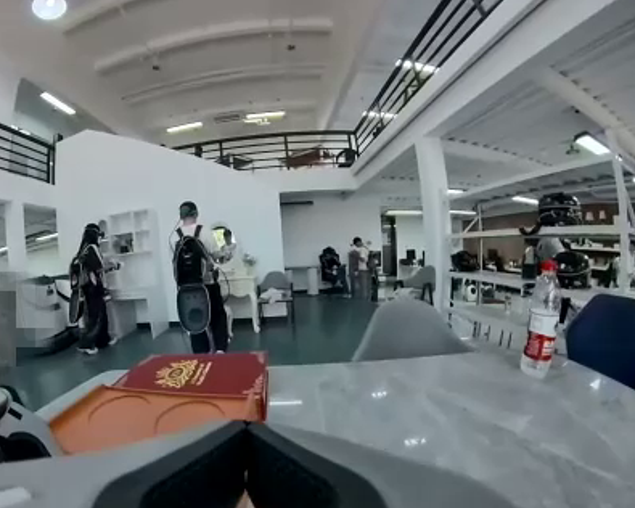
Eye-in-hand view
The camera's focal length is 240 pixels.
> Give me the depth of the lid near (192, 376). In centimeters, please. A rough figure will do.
Around 35 centimeters.
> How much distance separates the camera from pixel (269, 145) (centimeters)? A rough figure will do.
Around 518 centimeters.
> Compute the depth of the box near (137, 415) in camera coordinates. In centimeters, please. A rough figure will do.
Around 20 centimeters.
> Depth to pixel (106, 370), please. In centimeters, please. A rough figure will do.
Around 163 centimeters.
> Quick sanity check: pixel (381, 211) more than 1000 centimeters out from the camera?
No.
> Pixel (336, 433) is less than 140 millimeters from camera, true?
No.
